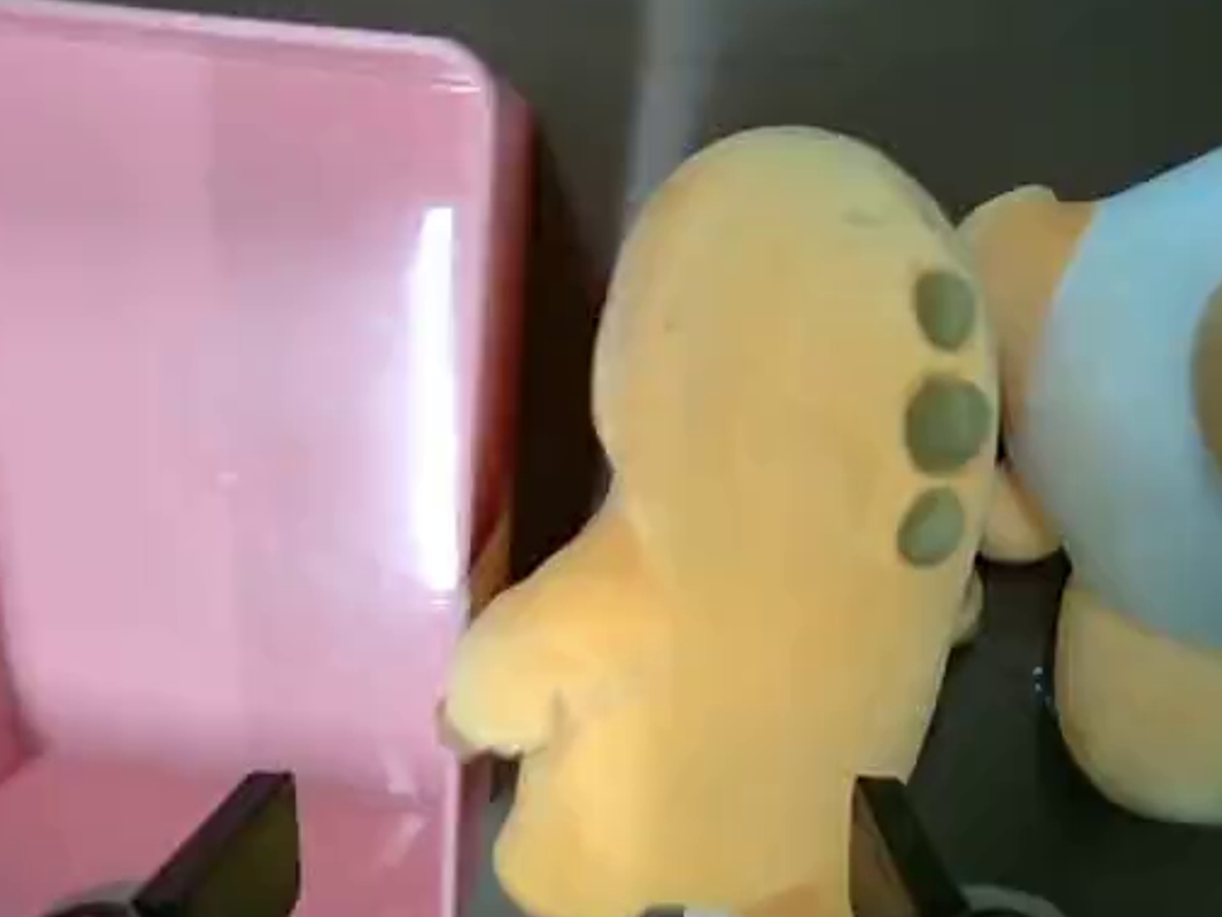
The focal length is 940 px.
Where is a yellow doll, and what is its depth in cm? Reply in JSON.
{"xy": [726, 656], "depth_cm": 24.0}
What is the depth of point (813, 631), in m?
0.236
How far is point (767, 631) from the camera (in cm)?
23.7
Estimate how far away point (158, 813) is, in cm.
40.2
